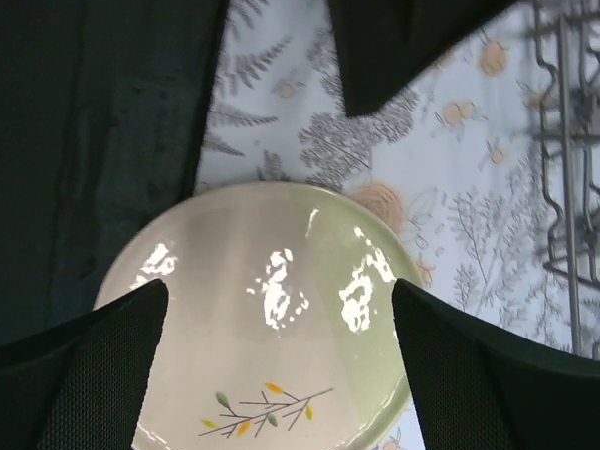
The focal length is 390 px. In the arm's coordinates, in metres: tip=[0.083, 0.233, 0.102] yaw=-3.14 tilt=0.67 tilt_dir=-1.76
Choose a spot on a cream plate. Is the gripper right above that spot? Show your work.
Cream plate: at (278, 373)
Going straight down, the gripper lands at: (258, 238)
Error right in the picture ≈ 0.013 m
Error up in the picture ≈ -0.095 m
Picture right, in the arm's axes = (cos(yaw), sin(yaw)) = (cos(-3.14), sin(-3.14)) = (-1.000, -0.002)
Picture up, in the arm's axes = (-sin(yaw), cos(yaw)) = (0.002, -1.000)
Move = error right × picture right + error up × picture up = 0.013 × (-1.000, -0.002) + (-0.095) × (0.002, -1.000) = (-0.013, 0.095) m
New position = tip + move = (0.083, 0.233) + (-0.013, 0.095) = (0.070, 0.328) m
Length of the move = √((-0.013)² + 0.095²) = 0.096 m
Lined up (within 0.02 m)? 0.096 ≥ 0.02, so no
